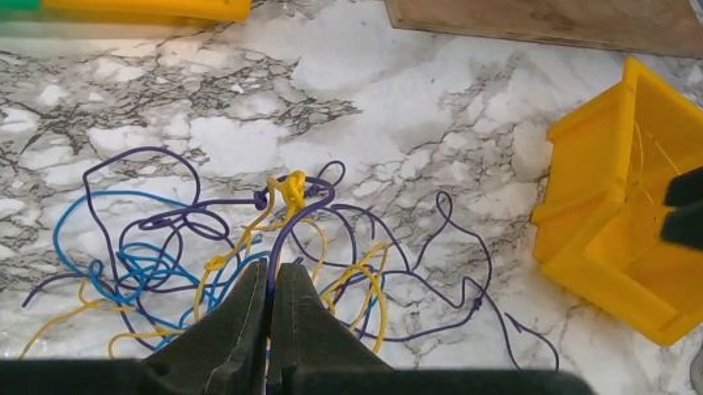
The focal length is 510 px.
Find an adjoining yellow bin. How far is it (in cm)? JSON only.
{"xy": [609, 249], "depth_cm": 42.2}
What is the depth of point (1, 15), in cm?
29.4
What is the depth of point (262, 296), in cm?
11.4
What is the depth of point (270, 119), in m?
0.341
